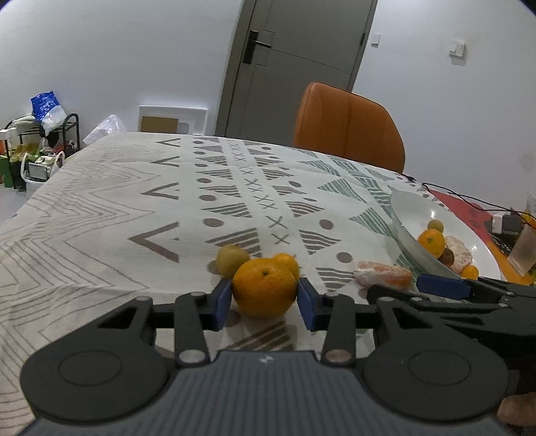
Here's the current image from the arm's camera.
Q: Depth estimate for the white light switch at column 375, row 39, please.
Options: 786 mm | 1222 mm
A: 1222 mm
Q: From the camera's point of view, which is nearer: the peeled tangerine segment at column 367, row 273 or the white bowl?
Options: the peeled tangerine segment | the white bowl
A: the peeled tangerine segment
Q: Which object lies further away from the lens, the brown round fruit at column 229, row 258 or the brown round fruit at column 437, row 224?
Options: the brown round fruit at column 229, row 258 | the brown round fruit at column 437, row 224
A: the brown round fruit at column 437, row 224
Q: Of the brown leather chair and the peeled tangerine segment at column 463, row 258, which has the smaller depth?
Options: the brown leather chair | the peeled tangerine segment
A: the peeled tangerine segment
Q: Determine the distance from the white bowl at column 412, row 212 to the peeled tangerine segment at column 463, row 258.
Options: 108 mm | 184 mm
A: 108 mm
